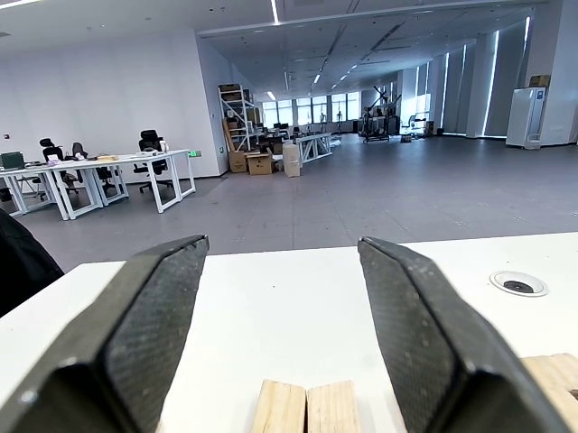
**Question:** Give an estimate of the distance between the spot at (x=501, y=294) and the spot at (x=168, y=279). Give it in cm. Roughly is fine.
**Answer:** 39 centimeters or so.

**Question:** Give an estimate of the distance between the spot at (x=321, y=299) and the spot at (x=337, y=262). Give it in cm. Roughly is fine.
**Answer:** 10 centimeters or so.

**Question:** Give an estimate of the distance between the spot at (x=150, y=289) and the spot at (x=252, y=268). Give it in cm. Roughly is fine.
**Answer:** 38 centimeters or so.

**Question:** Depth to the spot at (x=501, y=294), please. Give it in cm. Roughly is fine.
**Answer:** 32 centimeters or so.

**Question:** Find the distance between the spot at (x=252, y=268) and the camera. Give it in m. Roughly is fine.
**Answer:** About 0.44 meters.

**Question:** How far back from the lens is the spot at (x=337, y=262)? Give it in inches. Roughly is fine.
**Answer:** Roughly 17 inches from the viewpoint.

